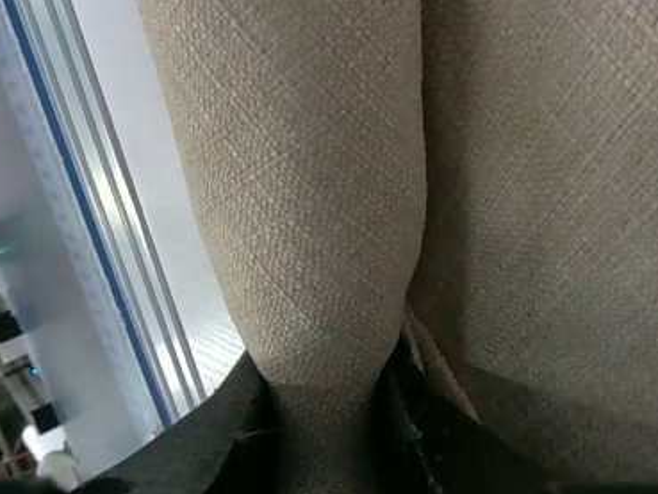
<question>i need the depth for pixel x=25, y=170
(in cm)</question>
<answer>38.0 cm</answer>
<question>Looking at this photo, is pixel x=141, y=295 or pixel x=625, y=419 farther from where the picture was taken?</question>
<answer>pixel x=141, y=295</answer>
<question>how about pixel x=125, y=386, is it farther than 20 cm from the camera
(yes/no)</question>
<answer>yes</answer>
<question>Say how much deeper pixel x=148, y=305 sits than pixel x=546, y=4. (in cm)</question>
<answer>20.6 cm</answer>
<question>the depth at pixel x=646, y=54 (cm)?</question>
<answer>7.9 cm</answer>
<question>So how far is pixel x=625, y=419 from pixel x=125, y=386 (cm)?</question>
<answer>32.9 cm</answer>
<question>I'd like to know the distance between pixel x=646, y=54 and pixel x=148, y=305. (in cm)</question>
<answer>24.8 cm</answer>
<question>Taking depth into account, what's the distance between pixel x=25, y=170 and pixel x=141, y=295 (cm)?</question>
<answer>13.3 cm</answer>
